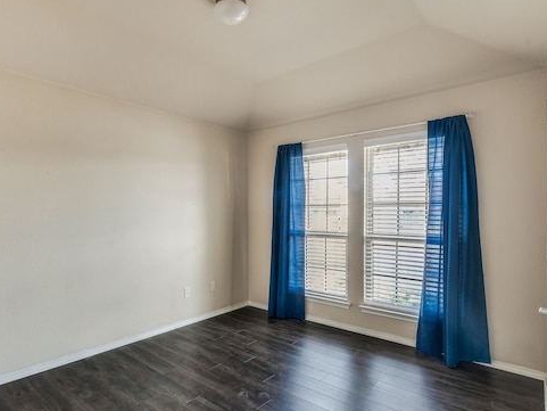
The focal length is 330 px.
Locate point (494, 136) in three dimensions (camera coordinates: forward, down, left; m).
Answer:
(3.15, -0.60, -1.91)

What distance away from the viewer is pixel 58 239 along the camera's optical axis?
9.27ft

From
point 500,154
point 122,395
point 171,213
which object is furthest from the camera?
point 171,213

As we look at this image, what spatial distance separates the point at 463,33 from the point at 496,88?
2.19 ft

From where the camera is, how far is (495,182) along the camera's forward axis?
3.13 m

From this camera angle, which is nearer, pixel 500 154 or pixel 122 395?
pixel 122 395

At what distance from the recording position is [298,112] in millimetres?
4157

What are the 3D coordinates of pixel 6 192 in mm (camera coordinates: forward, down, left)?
(2522, -102, 2184)

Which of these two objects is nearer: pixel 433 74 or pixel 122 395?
pixel 122 395

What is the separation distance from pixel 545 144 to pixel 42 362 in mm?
4585

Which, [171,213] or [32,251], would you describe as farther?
[171,213]

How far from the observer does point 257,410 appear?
7.47 feet

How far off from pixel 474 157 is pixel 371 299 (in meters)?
1.74

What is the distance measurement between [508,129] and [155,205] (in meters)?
3.44

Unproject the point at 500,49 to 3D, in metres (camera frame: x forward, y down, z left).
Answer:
(2.83, -1.21, -1.76)

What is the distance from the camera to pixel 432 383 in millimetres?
2775

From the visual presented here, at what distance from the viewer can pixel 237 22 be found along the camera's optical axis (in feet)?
8.03

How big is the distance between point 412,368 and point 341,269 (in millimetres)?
1275

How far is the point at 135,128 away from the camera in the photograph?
11.4ft

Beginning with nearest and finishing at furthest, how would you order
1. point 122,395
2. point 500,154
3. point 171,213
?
point 122,395 < point 500,154 < point 171,213

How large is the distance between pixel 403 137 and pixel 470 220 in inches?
40.5

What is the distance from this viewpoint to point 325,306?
4101 millimetres

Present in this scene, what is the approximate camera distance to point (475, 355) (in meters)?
3.11
